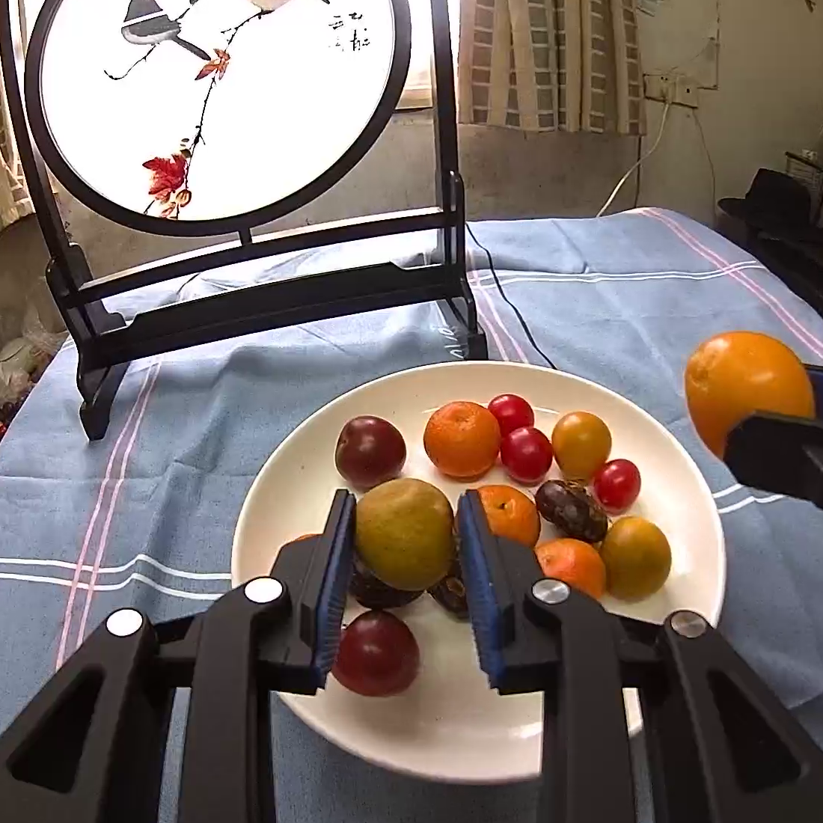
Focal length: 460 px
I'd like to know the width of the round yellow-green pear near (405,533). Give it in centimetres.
2.4 centimetres
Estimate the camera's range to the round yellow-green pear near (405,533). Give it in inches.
4.1 inches
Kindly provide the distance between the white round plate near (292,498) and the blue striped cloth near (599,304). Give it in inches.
13.8 inches
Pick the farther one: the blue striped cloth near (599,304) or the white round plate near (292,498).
the blue striped cloth
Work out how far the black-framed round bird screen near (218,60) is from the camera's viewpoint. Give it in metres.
0.249 metres
